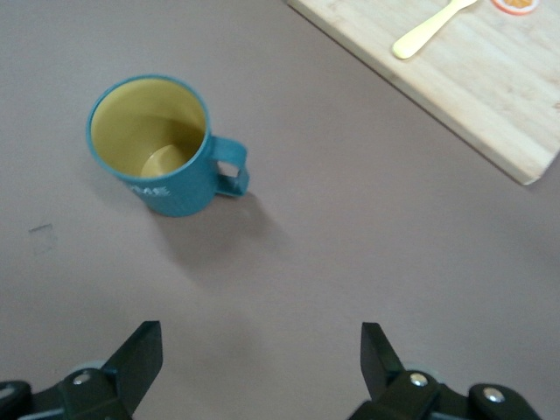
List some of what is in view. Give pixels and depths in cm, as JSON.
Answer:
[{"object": "cup", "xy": [157, 143], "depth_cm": 31.6}]

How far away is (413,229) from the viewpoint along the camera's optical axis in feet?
1.050

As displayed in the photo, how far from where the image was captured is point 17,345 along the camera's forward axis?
27.2cm

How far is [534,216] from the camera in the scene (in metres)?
0.331

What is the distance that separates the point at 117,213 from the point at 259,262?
13.7 cm

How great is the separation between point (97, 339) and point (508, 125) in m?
0.433

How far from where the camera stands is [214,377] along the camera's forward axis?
10.74 inches

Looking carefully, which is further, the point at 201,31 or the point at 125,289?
the point at 201,31

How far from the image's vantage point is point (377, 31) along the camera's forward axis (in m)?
0.366

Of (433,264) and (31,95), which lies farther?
(31,95)

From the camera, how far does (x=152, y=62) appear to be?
35.8 centimetres

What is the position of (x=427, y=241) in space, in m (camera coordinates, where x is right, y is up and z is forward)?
(0.136, -0.026, 0.318)

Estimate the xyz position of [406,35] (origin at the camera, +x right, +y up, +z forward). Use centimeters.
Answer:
(13.2, 19.0, 35.9)

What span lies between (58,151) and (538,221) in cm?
47.2

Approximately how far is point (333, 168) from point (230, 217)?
0.365ft

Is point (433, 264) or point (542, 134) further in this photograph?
point (542, 134)

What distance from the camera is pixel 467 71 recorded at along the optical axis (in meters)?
0.359

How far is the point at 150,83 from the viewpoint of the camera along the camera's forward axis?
0.245 m
